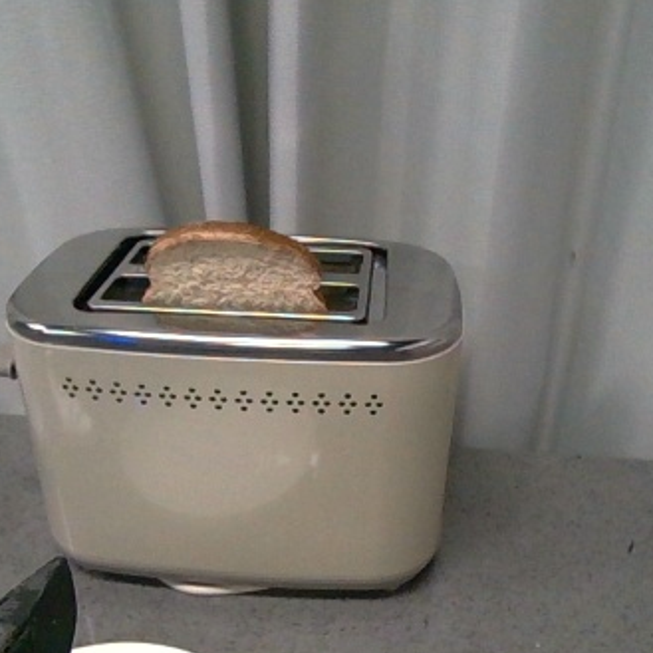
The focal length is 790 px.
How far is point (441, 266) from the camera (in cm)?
47.6
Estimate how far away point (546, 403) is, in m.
0.659
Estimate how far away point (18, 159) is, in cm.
56.0
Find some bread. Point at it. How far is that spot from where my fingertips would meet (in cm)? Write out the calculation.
Where the fingertips would meet: pixel (380, 580), depth ~ 10.0 cm
Bread: pixel (209, 264), depth ~ 40.7 cm
Forward = object depth - fingertip depth = 40.7 - 10.0 = 30.7 cm
Right of the fingertips ~ -6.4 cm
Down from the fingertips ~ -9.3 cm
Total distance = sqrt(forward**2 + right**2 + down**2) = sqrt(30.7**2 + (-6.4)**2 + (-9.3)**2) = 32.7 cm
